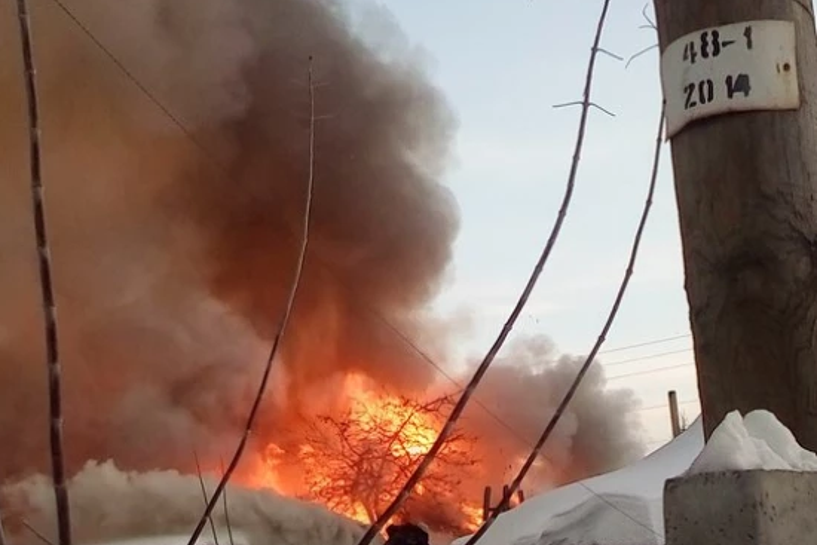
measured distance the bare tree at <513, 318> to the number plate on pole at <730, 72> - 0.60 metres
